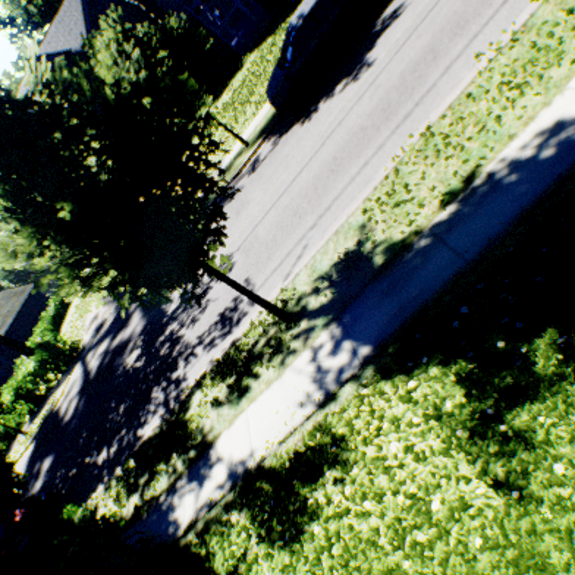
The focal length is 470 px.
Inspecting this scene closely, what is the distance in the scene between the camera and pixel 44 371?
2352 cm

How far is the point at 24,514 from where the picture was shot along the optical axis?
11956mm

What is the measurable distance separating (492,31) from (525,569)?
26.4 feet

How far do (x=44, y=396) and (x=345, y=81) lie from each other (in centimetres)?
2189

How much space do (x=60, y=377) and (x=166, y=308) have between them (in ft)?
41.8

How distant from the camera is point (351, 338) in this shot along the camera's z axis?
6.64m

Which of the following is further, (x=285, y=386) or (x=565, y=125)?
(x=285, y=386)

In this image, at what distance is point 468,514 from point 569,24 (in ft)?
20.6

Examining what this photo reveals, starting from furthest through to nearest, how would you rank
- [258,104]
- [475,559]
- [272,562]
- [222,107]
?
1. [222,107]
2. [258,104]
3. [272,562]
4. [475,559]

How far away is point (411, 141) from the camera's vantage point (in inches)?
331

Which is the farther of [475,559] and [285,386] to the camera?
[285,386]

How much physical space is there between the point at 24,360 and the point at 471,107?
110 ft

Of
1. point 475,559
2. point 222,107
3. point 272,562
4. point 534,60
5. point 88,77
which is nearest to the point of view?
point 475,559

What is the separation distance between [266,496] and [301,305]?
123 inches

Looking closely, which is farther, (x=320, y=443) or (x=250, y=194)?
(x=250, y=194)

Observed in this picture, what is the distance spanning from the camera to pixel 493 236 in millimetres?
5598

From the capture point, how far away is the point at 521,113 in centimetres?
633

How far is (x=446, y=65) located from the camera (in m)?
8.83

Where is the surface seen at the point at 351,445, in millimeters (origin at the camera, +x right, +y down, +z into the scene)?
(694, 1794, 5501)

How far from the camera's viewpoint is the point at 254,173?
50.0ft

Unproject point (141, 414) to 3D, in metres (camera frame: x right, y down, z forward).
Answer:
(-3.81, 3.27, 11.86)

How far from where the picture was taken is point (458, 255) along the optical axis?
231 inches

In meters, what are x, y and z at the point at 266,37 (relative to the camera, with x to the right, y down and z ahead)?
(-1.23, -13.22, 24.48)
